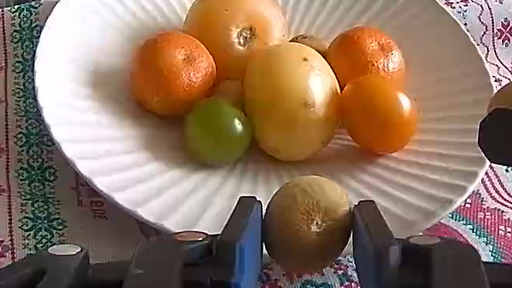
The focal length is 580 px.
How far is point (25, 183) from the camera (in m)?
0.220
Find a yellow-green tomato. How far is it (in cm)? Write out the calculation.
Pixel: (290, 81)
Endpoints: (292, 43), (292, 161)
Span in the image = 161 − 43 = 118 px
Real span ≈ 4.9 cm
Distance from the camera = focal length × real span ÷ span in the image = 580 × 4.9 ÷ 118 = 24.1 cm
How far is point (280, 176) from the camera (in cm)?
24.1
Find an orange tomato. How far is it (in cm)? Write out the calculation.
Pixel: (377, 112)
Endpoints: (347, 85), (406, 144)
Span in the image = √((406 − 347)² + (144 − 85)²) = 83 px
Real span ≈ 3.6 cm
Distance from the camera = focal length × real span ÷ span in the image = 580 × 3.6 ÷ 83 = 25.2 cm
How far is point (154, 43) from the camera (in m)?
0.239
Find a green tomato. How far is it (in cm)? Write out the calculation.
Pixel: (217, 130)
Endpoints: (190, 111), (242, 155)
Span in the image = √((242 − 190)² + (155 − 111)²) = 68 px
Real span ≈ 2.7 cm
Distance from the camera = focal length × real span ÷ span in the image = 580 × 2.7 ÷ 68 = 23.0 cm
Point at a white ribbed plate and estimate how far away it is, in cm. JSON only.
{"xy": [127, 151], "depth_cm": 21.9}
